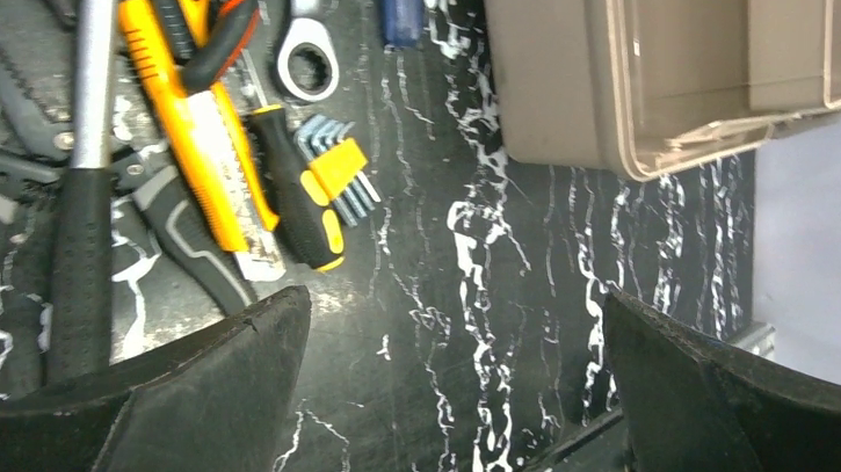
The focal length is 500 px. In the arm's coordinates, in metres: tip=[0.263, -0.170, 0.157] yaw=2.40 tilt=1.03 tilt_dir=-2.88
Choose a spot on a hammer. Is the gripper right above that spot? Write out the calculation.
Hammer: pixel (88, 73)
Going straight down, the gripper lands at: (279, 261)
Offset right in the picture ~ -0.075 m
Offset up in the picture ~ 0.076 m
Picture right, in the arm's axes = (cos(yaw), sin(yaw)) = (cos(2.40), sin(2.40)) = (-0.737, 0.675)
Picture up, in the arm's axes = (-sin(yaw), cos(yaw)) = (-0.675, -0.737)
Move = offset right * picture right + offset up * picture up = -0.075 * (-0.737, 0.675) + 0.076 * (-0.675, -0.737) = (0.004, -0.107) m
New position = tip + move = (0.263, -0.170) + (0.004, -0.107) = (0.267, -0.277) m
Length of the move = sqrt(0.004**2 + (-0.107)**2) = 0.107 m
Lined up (within 0.02 m)? 0.107 >= 0.02, so no
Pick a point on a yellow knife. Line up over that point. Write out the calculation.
Yellow knife: pixel (189, 109)
Going straight down, the gripper lands at: (279, 261)
Offset right in the picture ~ -0.039 m
Offset up in the picture ~ 0.068 m
Picture right, in the arm's axes = (cos(yaw), sin(yaw)) = (cos(2.40), sin(2.40)) = (-0.737, 0.675)
Picture up, in the arm's axes = (-sin(yaw), cos(yaw)) = (-0.675, -0.737)
Move = offset right * picture right + offset up * picture up = -0.039 * (-0.737, 0.675) + 0.068 * (-0.675, -0.737) = (-0.017, -0.076) m
New position = tip + move = (0.263, -0.170) + (-0.017, -0.076) = (0.246, -0.246) m
Length of the move = sqrt((-0.017)**2 + (-0.076)**2) = 0.078 m
Lined up before the move (within 0.02 m)? 0.078 >= 0.02, so no
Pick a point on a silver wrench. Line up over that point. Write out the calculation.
Silver wrench: pixel (304, 64)
Going straight down, the gripper lands at: (279, 261)
Offset right in the picture ~ 0.019 m
Offset up in the picture ~ 0.100 m
Picture right, in the arm's axes = (cos(yaw), sin(yaw)) = (cos(2.40), sin(2.40)) = (-0.737, 0.675)
Picture up, in the arm's axes = (-sin(yaw), cos(yaw)) = (-0.675, -0.737)
Move = offset right * picture right + offset up * picture up = 0.019 * (-0.737, 0.675) + 0.100 * (-0.675, -0.737) = (-0.082, -0.061) m
New position = tip + move = (0.263, -0.170) + (-0.082, -0.061) = (0.181, -0.231) m
Length of the move = sqrt((-0.082)**2 + (-0.061)**2) = 0.102 m
Lined up before the move (within 0.02 m)? 0.102 >= 0.02, so no
